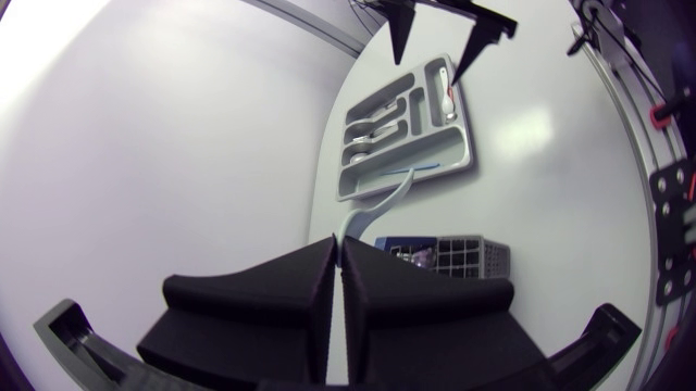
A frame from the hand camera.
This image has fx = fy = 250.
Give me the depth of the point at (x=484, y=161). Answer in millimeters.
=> 369 mm
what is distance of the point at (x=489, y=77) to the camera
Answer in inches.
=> 15.3 in
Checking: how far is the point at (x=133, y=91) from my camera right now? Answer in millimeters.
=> 568 mm
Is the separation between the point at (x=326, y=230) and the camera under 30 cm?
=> no
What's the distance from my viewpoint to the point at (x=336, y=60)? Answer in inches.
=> 45.2 in
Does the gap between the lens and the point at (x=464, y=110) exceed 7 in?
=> yes
